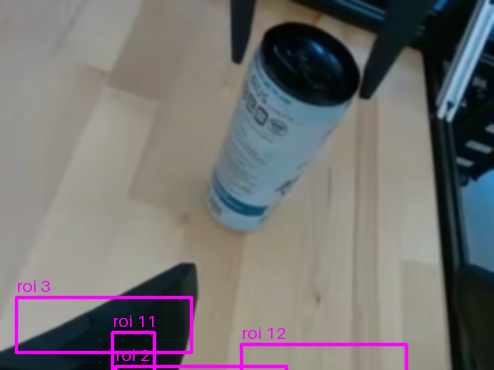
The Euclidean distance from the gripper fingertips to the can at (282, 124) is 11.9 cm.
